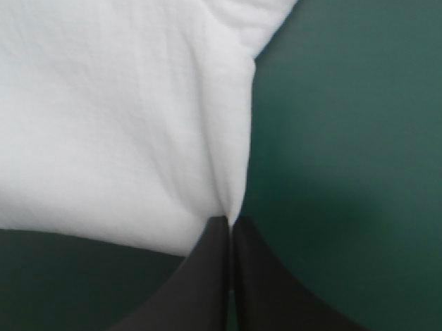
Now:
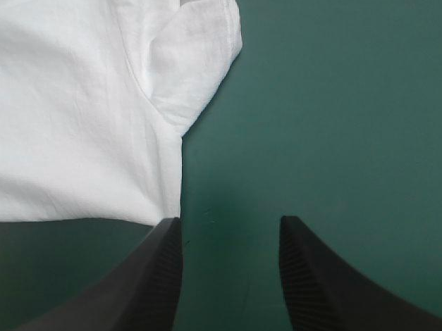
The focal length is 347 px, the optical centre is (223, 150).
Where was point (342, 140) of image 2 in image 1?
out of view
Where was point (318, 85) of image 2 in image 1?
out of view
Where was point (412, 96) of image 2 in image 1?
out of view
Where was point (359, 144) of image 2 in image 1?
out of view
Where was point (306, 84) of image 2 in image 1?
out of view
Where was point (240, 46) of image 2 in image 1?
out of view
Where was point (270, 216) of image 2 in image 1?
[425, 263]
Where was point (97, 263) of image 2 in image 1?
[79, 318]
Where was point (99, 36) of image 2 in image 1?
out of view
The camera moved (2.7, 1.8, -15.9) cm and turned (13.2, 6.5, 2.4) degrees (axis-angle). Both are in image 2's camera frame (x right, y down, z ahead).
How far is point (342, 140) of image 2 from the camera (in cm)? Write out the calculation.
Same point in image 1: out of view, so can't triangulate
Estimated depth: about 30.2 cm
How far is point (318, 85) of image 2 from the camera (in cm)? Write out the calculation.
Same point in image 1: out of view, so can't triangulate
Estimated depth: about 30.8 cm
